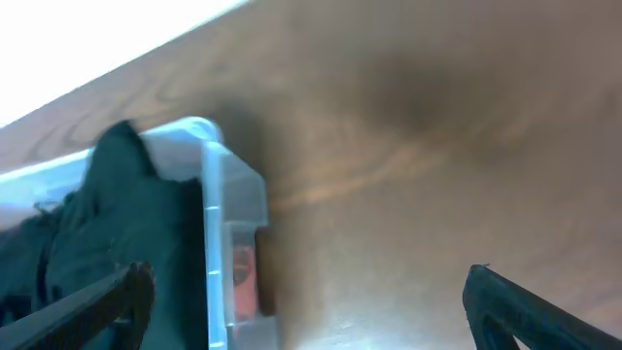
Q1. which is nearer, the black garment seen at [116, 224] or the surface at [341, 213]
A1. the black garment seen at [116, 224]

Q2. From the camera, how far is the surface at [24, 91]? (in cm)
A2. roughly 57 cm

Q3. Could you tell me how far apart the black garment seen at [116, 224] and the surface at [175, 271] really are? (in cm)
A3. roughly 9 cm

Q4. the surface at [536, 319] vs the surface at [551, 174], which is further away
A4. the surface at [551, 174]

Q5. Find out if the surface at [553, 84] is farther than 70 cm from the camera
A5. no

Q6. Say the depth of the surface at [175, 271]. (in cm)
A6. roughly 23 cm

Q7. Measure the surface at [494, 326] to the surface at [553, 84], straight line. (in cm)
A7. roughly 33 cm

